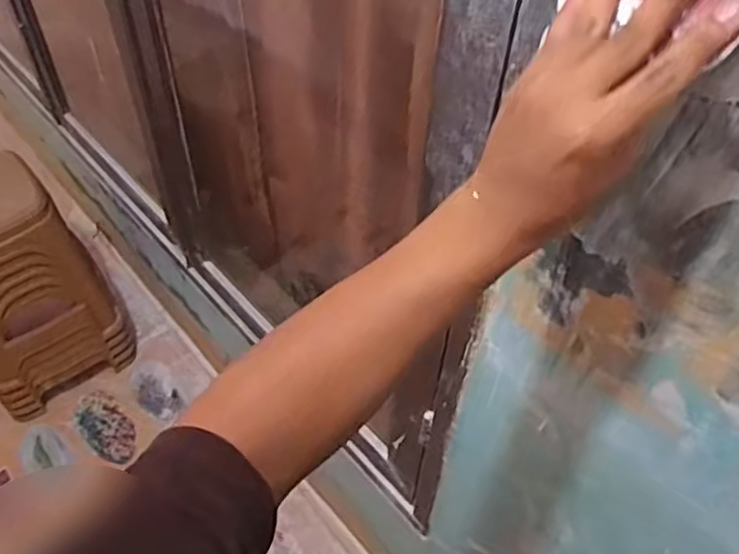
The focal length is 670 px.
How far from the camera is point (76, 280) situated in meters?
1.509

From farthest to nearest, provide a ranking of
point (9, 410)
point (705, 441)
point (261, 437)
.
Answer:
point (9, 410)
point (705, 441)
point (261, 437)

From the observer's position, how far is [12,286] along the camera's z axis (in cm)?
138.9

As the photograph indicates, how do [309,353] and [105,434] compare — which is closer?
[309,353]

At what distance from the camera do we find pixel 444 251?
0.412m

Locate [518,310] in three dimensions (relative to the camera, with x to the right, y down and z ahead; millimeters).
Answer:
(139, 31, 670)

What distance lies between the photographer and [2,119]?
2364 millimetres

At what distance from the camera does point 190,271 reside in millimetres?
1511

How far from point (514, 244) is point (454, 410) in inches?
20.44

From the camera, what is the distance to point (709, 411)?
1.837ft

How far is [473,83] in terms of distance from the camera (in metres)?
0.572

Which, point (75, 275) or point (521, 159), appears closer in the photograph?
point (521, 159)

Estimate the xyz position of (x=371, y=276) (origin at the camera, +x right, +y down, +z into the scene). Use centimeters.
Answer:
(0.0, -0.1, 42.5)

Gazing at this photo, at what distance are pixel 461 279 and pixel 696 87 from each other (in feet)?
0.595

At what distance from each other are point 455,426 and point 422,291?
20.32 inches

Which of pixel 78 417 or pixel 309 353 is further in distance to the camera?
pixel 78 417

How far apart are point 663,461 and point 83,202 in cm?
181.7

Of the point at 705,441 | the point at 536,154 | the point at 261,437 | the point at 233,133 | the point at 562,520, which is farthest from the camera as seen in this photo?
the point at 233,133

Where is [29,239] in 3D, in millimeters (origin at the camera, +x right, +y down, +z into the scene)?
(-730, -79, 1352)

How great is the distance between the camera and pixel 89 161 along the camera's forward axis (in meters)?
1.756

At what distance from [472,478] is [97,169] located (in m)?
1.314

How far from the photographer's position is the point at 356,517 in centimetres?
156.9

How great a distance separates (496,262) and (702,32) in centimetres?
15.4
